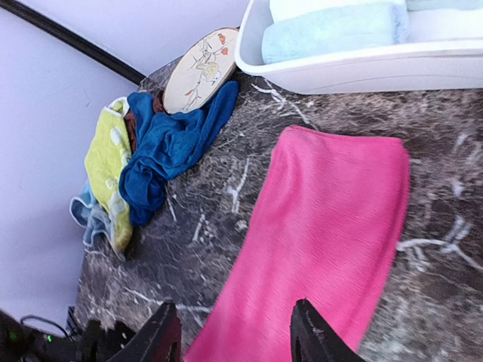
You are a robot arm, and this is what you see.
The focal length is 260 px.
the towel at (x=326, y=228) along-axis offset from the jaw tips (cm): 11
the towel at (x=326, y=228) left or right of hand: right
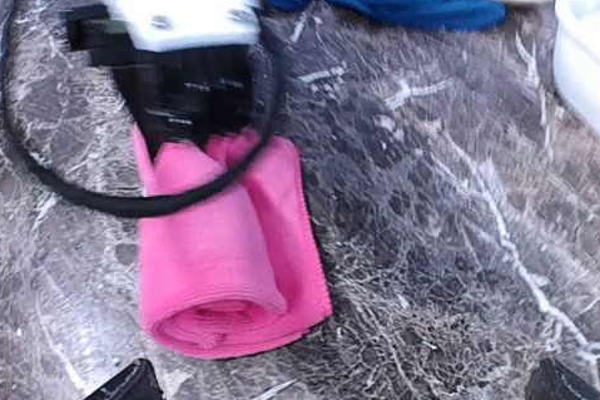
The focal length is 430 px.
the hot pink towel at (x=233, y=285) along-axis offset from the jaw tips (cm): 6
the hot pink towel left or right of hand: left
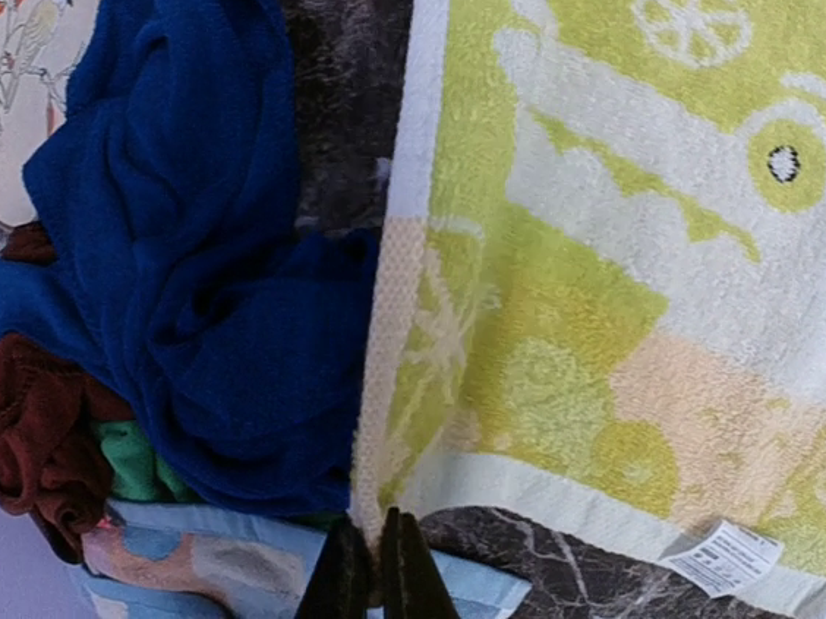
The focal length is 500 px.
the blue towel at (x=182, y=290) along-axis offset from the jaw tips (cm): 9
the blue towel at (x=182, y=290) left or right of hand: left
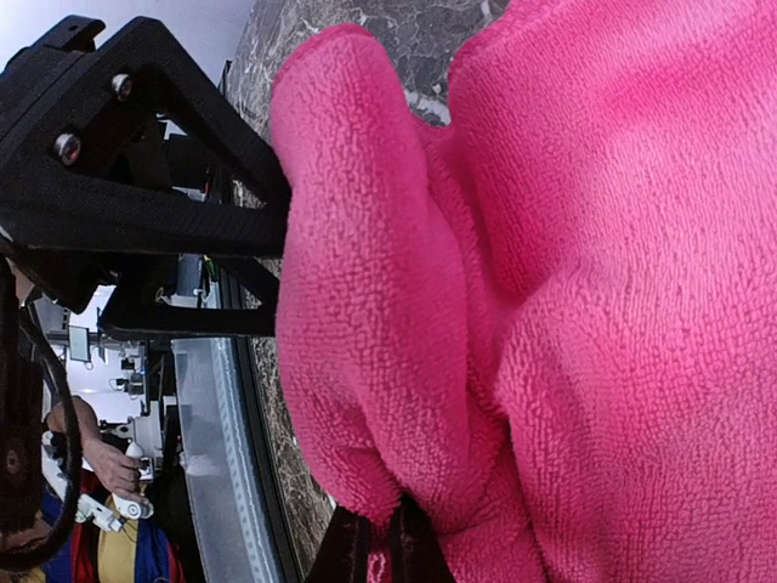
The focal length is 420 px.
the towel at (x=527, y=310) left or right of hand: right
